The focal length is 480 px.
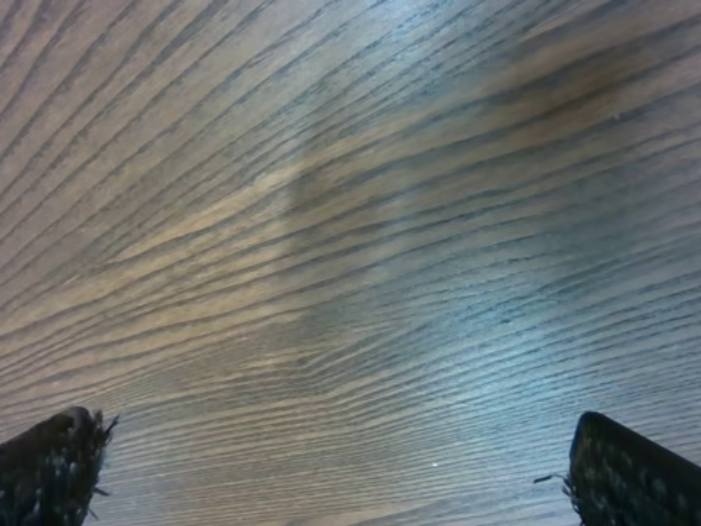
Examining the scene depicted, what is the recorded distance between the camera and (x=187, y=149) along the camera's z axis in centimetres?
16.9

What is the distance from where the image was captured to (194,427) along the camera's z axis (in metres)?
0.237

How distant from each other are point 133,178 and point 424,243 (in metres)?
0.113

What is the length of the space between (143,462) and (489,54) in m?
0.265

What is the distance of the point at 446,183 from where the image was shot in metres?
0.151

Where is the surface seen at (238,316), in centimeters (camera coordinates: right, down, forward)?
(-4.7, 2.2, 19.7)

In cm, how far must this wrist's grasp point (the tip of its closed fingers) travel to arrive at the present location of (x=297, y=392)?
11.8

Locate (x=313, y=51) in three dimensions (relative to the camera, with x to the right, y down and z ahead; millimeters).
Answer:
(-11, -64, 143)

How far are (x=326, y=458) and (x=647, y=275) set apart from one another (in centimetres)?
15.5

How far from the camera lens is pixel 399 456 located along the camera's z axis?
0.209m

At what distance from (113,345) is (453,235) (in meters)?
0.171

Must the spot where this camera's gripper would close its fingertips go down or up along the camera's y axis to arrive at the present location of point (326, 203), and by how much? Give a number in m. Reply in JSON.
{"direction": "up", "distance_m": 0.055}

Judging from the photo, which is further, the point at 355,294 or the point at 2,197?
the point at 2,197

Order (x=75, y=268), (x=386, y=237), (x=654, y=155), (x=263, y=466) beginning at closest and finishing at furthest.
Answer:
1. (x=654, y=155)
2. (x=386, y=237)
3. (x=75, y=268)
4. (x=263, y=466)

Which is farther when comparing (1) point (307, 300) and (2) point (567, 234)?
(1) point (307, 300)

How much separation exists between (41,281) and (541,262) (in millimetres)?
217

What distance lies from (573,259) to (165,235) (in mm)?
150

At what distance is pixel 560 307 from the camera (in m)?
0.159

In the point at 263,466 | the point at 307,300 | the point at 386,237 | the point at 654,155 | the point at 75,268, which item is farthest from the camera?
the point at 263,466

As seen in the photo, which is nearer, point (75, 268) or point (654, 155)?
point (654, 155)

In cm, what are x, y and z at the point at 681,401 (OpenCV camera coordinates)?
(11.4, 4.7, 16.3)

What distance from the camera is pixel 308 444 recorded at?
0.221 metres

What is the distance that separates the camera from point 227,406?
0.224m

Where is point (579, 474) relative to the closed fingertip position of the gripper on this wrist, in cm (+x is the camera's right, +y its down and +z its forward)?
(4.8, 0.8, 0.0)

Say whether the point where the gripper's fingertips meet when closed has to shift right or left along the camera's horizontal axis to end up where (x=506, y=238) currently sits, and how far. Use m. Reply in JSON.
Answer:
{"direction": "right", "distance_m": 0.052}

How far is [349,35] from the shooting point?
138 mm

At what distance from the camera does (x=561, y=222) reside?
14.7 centimetres
